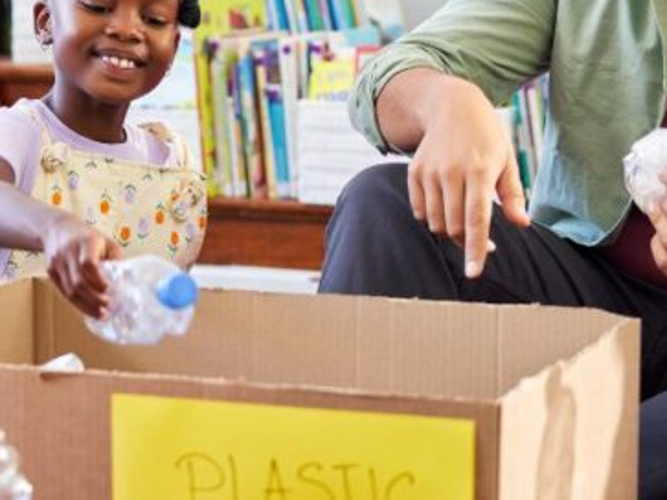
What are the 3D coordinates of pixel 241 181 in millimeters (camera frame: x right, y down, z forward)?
(-189, -142, 4158)

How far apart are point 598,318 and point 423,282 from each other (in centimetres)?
45

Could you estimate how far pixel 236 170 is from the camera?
415 cm

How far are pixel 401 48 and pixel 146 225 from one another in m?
0.36

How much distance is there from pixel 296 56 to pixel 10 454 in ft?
8.90

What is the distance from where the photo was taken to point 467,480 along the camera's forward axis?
1.35 meters

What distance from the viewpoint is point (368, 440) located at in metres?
1.38

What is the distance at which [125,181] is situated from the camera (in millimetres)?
2309

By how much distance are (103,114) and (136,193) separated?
0.33 feet

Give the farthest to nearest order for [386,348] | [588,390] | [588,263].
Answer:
[588,263], [386,348], [588,390]

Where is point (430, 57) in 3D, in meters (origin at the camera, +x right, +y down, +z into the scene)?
(0.11, -0.21, 2.21)

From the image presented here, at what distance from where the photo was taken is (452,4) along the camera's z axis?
7.65ft

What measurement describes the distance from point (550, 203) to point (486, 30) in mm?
209

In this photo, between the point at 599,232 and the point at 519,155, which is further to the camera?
the point at 519,155

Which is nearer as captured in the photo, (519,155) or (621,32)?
(621,32)

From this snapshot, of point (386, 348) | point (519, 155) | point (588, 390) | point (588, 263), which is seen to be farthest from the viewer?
point (519, 155)

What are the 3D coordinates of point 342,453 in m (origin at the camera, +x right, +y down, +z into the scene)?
(0.01, 0.14, 1.39)

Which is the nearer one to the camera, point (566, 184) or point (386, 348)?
point (386, 348)

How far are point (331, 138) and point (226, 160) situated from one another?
278mm

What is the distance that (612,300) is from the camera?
218 cm

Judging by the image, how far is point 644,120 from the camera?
88.0 inches

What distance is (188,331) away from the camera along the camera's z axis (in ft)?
5.91

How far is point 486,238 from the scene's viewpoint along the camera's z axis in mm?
1764
